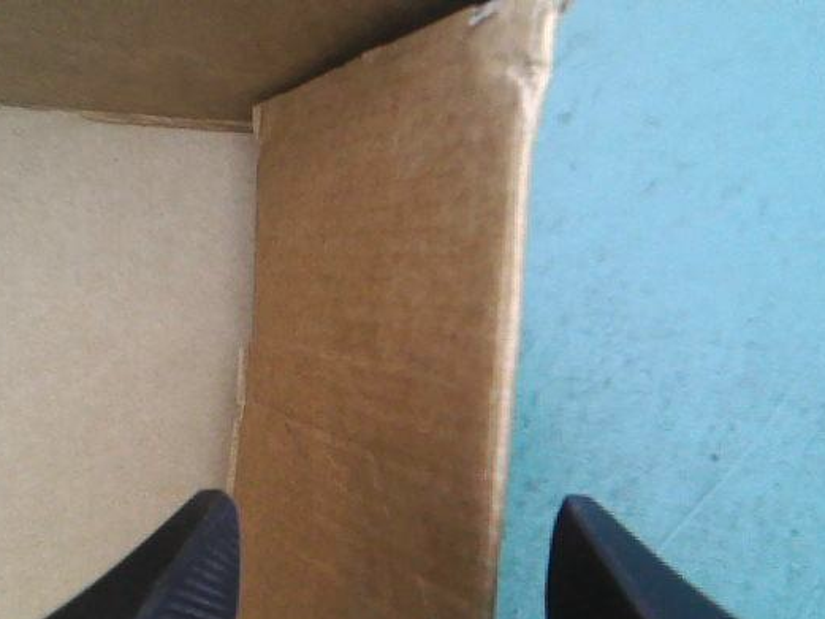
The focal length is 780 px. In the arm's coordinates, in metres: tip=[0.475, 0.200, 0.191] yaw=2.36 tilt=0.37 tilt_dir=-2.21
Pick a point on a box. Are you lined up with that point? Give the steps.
Box: pixel (257, 301)
Spot straight below the gripper: (394, 538)
Error right in the picture ~ -0.039 m
Error up in the picture ~ 0.042 m
Picture right, in the arm's axes = (cos(yaw), sin(yaw)) = (cos(2.36), sin(2.36)) = (-0.710, 0.704)
Picture up, in the arm's axes = (-sin(yaw), cos(yaw)) = (-0.704, -0.710)
Move = error right * picture right + error up * picture up = -0.039 * (-0.710, 0.704) + 0.042 * (-0.704, -0.710) = (-0.002, -0.057) m
Target = tip + move = (0.475, 0.200) + (-0.002, -0.057) = (0.473, 0.143) m
Length of the move = sqrt((-0.002)**2 + (-0.057)**2) = 0.057 m
Lined up (within 0.02 m)? 0.057 >= 0.02, so no
